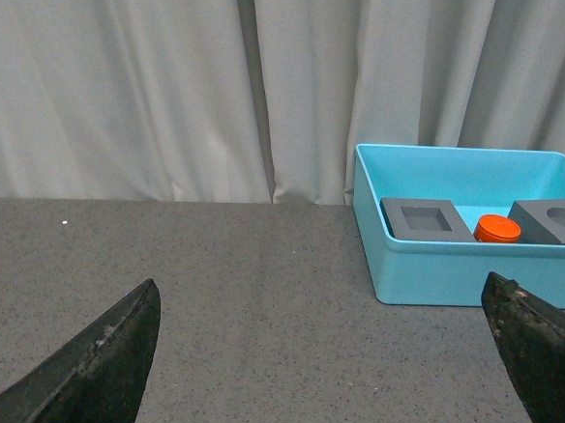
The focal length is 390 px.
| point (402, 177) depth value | 24.2in |
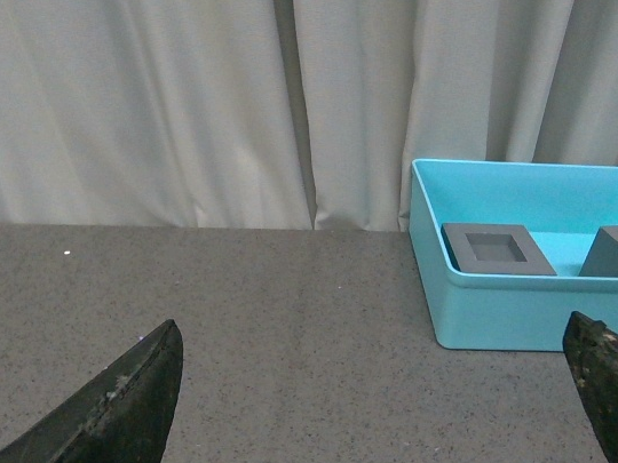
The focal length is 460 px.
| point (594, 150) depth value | 23.0in |
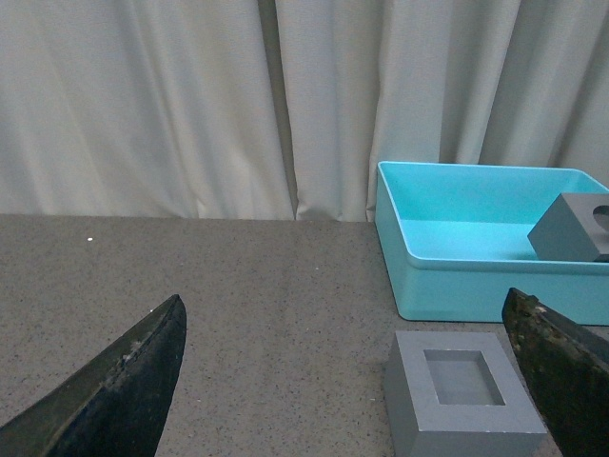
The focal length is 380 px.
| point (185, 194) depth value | 24.0in |
